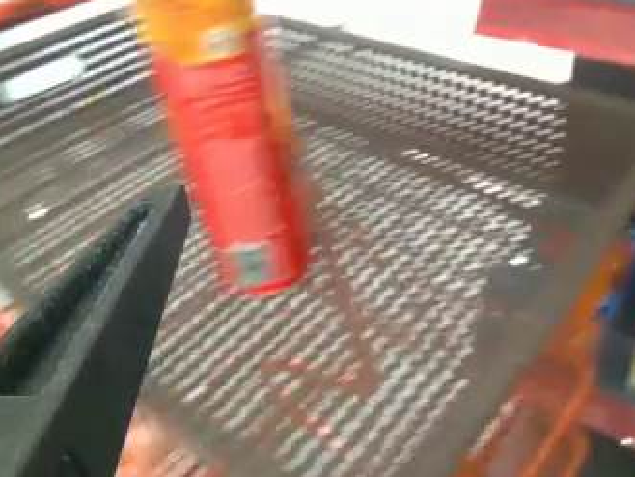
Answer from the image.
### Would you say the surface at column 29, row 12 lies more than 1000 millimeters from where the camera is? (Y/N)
N

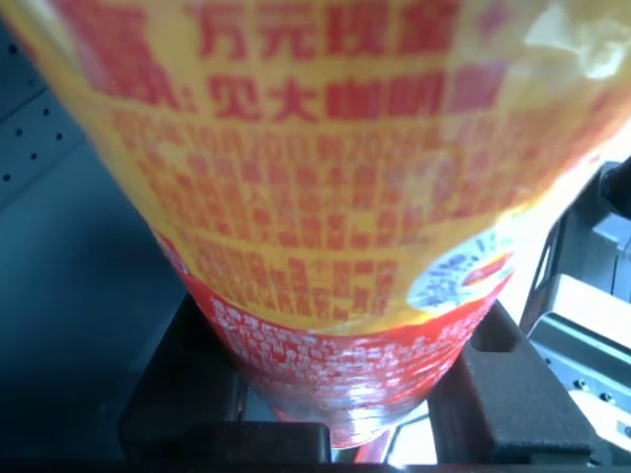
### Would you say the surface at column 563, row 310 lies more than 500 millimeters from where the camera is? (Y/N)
N

